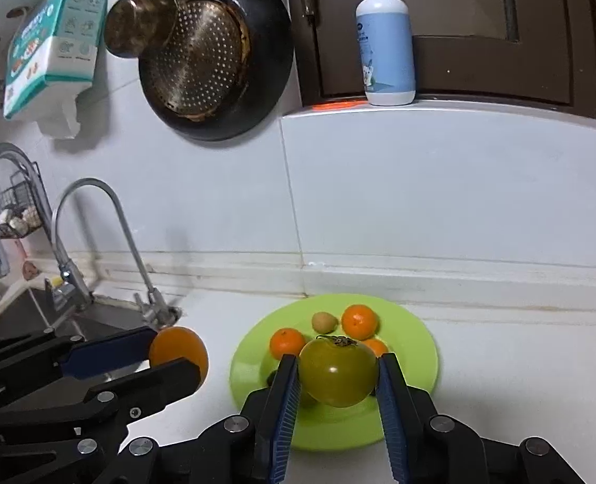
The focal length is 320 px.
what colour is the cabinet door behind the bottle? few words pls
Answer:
dark brown
how far away is the point at (x=234, y=198) from the camera in this shot
Answer in cm.
Answer:
Roughly 44.7 cm from the viewpoint.
If I'm looking through this camera, how far away is the green plate at (x=255, y=361), in cm?
Answer:
Roughly 34.2 cm from the viewpoint.
Tell me the distance between the green plate at (x=255, y=361) and the yellow-green persimmon at (x=340, y=370). Answer in cm.
Answer:
My estimate is 26.1 cm.
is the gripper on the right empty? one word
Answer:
No
What's the camera depth reading for the yellow-green persimmon at (x=340, y=370), in cm?
Answer:
It's roughly 10.4 cm from the lens.
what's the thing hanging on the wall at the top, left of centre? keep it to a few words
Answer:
a dark frying pan
